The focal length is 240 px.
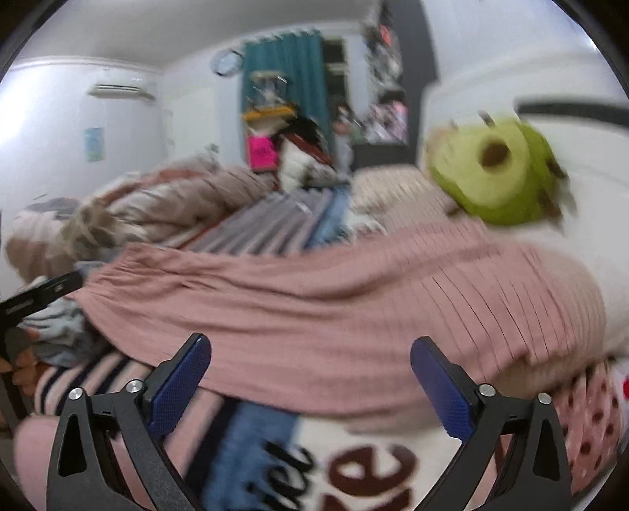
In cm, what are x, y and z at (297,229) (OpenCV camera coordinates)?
(-3.9, -11.8, 75.2)

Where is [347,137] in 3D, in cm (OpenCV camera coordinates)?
(46.1, -159.5, 266.9)

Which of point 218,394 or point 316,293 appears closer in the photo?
point 218,394

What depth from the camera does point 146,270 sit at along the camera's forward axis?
510 mm

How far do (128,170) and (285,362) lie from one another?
129.22 inches

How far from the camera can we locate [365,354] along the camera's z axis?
0.807 ft

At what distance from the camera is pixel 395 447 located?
6.45 inches

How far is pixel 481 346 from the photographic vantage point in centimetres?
16.6

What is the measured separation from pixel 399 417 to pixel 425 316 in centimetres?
10.9

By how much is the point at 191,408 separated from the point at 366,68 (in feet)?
11.011

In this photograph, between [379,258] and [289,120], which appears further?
[289,120]

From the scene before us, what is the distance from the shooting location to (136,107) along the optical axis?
2.081 metres

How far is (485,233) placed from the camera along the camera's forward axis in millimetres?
336

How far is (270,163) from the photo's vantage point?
2632 millimetres

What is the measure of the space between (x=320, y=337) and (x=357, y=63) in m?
3.251

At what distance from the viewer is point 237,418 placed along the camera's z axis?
21.1 cm

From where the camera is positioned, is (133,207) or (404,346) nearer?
(404,346)
